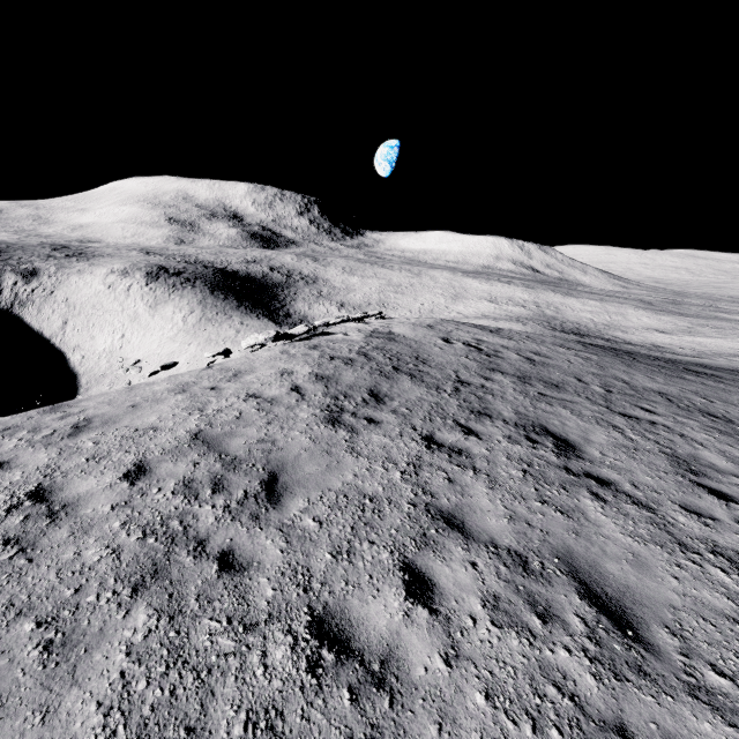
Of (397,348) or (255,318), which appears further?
(255,318)

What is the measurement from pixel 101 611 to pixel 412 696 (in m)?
2.79

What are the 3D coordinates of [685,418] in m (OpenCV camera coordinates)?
(8.16, 1.27, 9.55)

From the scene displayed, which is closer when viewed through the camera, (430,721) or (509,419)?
(430,721)

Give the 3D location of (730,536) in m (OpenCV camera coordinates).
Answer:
(5.04, 2.33, 5.16)

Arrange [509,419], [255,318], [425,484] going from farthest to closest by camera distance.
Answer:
[255,318]
[509,419]
[425,484]

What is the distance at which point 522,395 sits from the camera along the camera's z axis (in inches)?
395

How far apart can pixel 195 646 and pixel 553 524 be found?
4402 millimetres

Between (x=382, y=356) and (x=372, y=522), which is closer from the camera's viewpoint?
(x=372, y=522)

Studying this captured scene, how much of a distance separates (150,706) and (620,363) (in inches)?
695

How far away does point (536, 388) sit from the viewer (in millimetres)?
10727

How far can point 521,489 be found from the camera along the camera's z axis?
227 inches

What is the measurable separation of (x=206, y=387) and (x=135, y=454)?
3.63 metres

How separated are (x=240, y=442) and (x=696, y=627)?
621 centimetres

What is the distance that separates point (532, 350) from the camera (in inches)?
623

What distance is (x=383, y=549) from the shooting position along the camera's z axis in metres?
4.32

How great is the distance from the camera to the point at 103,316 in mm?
63281

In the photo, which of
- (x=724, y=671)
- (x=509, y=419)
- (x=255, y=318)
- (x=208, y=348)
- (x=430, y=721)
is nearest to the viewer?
(x=430, y=721)

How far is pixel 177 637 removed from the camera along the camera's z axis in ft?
10.3

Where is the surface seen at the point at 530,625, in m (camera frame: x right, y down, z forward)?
(1.56, 2.47, 3.57)

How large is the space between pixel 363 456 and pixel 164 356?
6028 centimetres

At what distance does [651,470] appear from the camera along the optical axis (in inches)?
265

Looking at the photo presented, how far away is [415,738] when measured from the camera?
8.67 ft
